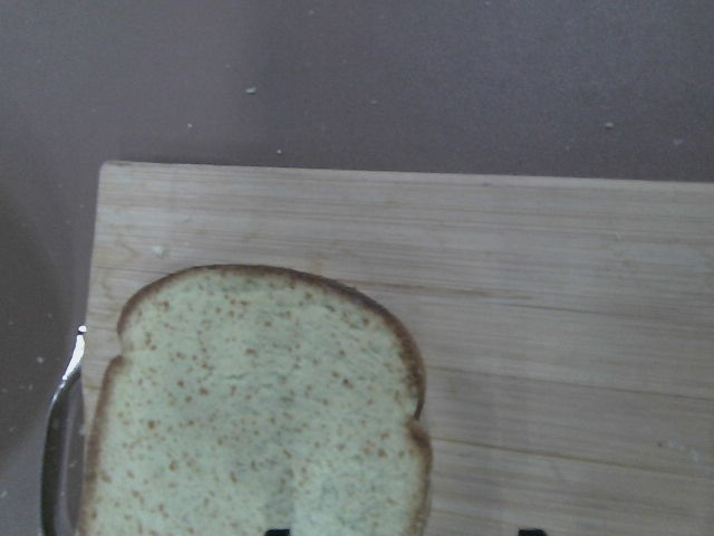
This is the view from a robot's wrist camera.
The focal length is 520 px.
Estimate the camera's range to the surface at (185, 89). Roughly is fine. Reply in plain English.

About 0.21 metres.

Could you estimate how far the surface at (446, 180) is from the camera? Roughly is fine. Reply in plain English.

Roughly 0.17 metres.

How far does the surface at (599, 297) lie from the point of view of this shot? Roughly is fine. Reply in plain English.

Roughly 0.16 metres.

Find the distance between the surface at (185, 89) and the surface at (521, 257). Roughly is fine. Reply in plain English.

It's about 0.15 metres.

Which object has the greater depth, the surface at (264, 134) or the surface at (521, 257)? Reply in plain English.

Probably the surface at (264, 134).

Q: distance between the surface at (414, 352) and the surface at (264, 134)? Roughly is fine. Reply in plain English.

The distance is about 0.10 metres.

